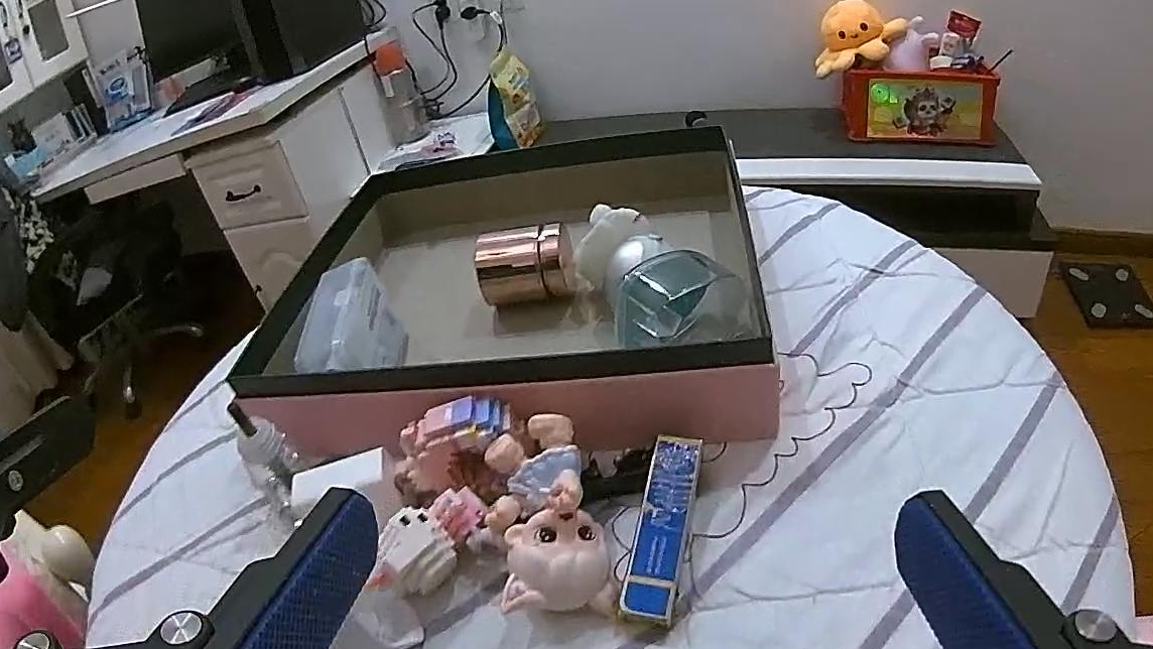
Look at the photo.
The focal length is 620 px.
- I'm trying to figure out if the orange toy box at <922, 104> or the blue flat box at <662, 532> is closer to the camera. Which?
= blue flat box
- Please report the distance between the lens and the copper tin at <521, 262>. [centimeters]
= 35.2
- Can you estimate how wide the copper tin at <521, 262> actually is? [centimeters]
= 5.6
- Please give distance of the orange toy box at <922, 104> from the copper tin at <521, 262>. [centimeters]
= 107.5
